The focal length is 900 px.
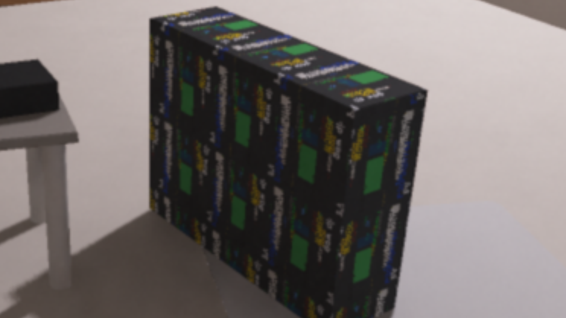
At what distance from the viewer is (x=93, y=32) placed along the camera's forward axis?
3.644 feet

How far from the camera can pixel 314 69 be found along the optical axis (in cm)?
56.0

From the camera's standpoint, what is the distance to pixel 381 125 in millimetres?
523

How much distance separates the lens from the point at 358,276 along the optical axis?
1.851 feet

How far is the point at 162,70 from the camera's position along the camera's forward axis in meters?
0.644

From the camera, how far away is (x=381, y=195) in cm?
54.8

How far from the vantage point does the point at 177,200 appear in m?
0.670

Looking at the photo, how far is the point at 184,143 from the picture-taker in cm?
64.4

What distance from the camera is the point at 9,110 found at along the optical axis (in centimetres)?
55.9
